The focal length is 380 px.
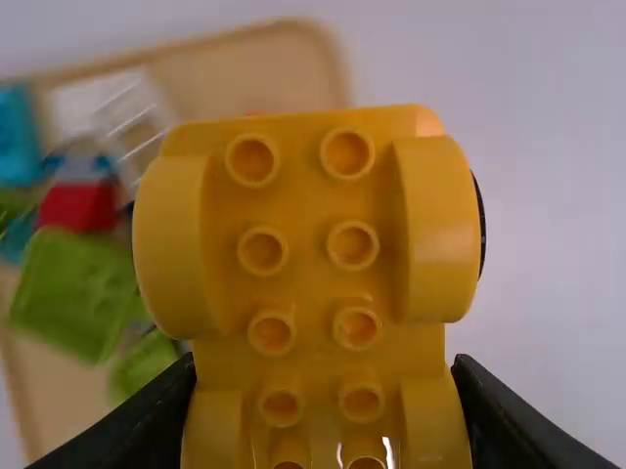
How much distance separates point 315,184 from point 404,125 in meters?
0.021

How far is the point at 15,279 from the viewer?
266 mm

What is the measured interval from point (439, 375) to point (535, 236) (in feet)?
0.650

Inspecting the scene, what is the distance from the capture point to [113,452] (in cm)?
5.4

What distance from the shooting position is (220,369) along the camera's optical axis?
0.261 ft

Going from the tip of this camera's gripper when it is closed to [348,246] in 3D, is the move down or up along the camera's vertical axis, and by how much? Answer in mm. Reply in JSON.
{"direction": "up", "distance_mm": 33}

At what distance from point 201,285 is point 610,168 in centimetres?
26.5

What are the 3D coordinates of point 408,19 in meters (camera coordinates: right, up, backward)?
(0.053, 0.135, -0.232)

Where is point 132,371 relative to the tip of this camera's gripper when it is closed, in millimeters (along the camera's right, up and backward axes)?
(-121, -51, -146)

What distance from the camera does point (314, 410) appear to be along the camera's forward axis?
8.2cm

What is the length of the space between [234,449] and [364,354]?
0.104 feet

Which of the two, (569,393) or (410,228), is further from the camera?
(569,393)

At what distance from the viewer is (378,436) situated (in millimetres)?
83

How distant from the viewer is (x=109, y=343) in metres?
0.230

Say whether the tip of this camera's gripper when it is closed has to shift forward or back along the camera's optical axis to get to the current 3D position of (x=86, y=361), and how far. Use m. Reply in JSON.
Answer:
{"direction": "forward", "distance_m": 0.127}

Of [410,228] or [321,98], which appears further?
[321,98]

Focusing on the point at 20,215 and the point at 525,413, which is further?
the point at 20,215

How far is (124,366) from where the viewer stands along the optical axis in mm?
241

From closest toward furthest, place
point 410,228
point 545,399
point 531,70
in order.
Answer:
point 410,228, point 531,70, point 545,399

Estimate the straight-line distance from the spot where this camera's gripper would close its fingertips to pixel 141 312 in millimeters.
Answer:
183

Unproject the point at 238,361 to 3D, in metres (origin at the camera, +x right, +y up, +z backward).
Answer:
(-0.017, -0.026, -0.079)

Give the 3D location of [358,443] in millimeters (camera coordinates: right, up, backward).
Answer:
(8, -44, -82)

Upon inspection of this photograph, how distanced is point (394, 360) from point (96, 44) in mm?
279

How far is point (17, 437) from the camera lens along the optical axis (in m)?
0.281

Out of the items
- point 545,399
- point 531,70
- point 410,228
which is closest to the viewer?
point 410,228

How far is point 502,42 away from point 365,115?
21.0cm

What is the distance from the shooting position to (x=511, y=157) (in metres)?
0.237
